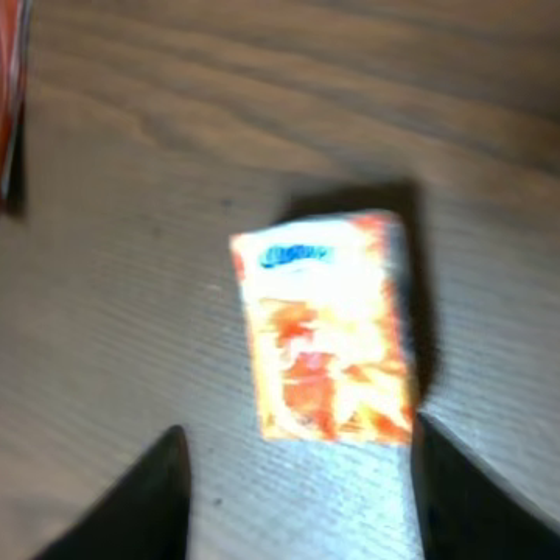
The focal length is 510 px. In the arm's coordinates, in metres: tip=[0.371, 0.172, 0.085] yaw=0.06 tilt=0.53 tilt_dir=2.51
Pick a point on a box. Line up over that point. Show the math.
Box: at (327, 330)
Where the gripper would land: (379, 368)
Offset right in the image ≈ -0.017 m
Offset up in the image ≈ 0.011 m
Image right, in the arm's axes = (cos(yaw), sin(yaw)) = (cos(0.06), sin(0.06)) = (0.998, 0.060)
Image up, in the arm's axes = (-sin(yaw), cos(yaw)) = (-0.060, 0.998)
Move = offset right · image right + offset up · image up = -0.017 · (0.998, 0.060) + 0.011 · (-0.060, 0.998) = (-0.018, 0.010) m
Target = tip + move = (0.371, 0.172) + (-0.018, 0.010) = (0.353, 0.182) m
Distance to move = √((-0.018)² + 0.010²) = 0.021 m
Lined up already (within 0.02 m)? 0.021 ≥ 0.02, so no
